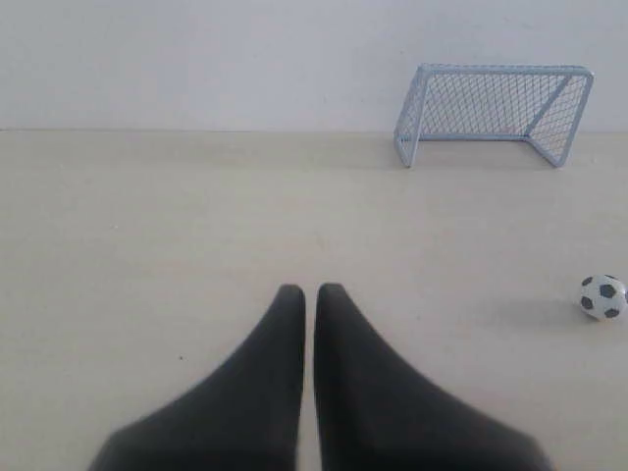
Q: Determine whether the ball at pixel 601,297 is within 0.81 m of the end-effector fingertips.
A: Yes
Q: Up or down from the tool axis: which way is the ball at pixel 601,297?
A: Down
